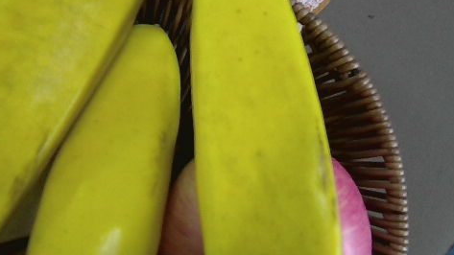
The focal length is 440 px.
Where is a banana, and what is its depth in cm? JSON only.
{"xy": [264, 178], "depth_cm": 11.3}
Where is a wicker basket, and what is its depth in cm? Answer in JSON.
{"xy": [360, 133], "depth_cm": 19.1}
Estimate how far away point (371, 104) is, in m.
0.181
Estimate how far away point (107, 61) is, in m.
0.145
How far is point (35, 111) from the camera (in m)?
0.124
